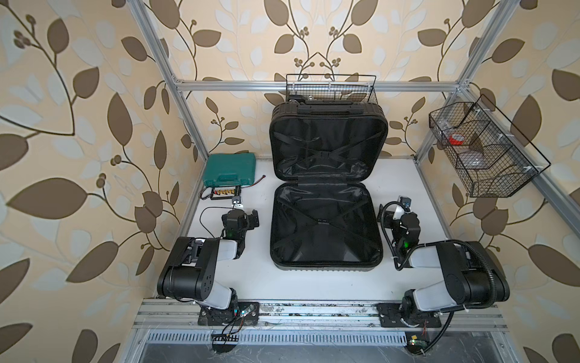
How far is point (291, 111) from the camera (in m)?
0.747
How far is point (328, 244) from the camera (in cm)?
91.3
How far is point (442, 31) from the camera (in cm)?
80.2
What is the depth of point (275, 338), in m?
0.716
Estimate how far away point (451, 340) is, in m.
0.708
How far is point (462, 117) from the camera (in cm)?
88.0
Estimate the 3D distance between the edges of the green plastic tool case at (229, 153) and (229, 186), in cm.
20.5
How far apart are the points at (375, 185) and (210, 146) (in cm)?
90.7
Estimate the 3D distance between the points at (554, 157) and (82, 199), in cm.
125.4
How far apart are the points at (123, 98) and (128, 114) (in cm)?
4.8
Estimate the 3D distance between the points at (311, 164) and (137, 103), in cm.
69.8
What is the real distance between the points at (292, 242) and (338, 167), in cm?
39.8
